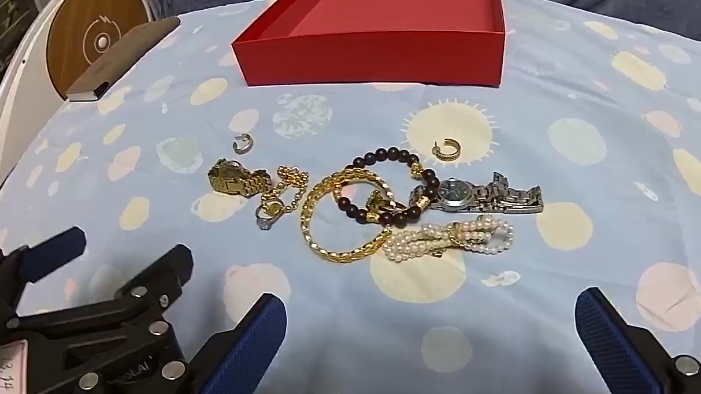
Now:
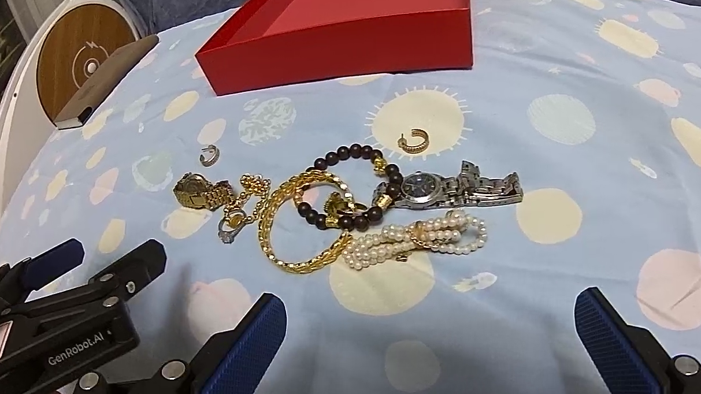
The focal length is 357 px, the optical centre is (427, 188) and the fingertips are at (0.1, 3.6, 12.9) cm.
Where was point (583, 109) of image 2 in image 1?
[596, 134]
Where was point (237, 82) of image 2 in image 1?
[270, 75]
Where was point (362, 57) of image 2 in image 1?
[396, 66]
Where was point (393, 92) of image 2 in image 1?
[426, 102]
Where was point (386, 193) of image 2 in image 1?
[425, 195]
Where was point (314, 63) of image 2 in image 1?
[349, 66]
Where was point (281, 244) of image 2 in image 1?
[321, 234]
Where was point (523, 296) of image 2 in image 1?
[541, 294]
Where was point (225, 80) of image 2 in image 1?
[258, 72]
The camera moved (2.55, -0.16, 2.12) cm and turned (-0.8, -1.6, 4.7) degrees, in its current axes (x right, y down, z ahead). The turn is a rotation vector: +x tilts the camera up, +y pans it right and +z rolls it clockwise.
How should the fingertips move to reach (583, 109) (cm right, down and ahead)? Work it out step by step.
Match in image 1: (596, 134)
Lens distortion: too large to triangulate
Depth ≈ 22.2 cm
Right of the camera ≈ 10.6 cm
Down from the camera ≈ -5.4 cm
From the fingertips = (right, down, depth) - fingertips = (10.6, -5.4, 22.2) - (0.1, 3.6, 12.9) = (10.5, -9.0, 9.3) cm
If I closed now, would that point be between the fingertips? no
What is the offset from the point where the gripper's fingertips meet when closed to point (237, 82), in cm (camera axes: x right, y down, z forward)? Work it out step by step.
Match in image 1: (270, 75)
Lens distortion: too large to triangulate
Depth ≈ 27.5 cm
Right of the camera ≈ -17.0 cm
Down from the camera ≈ -9.5 cm
From the fingertips = (right, down, depth) - fingertips = (-17.0, -9.5, 27.5) - (0.1, 3.6, 12.9) = (-17.1, -13.1, 14.6) cm
If I closed now, would that point be between the fingertips? no
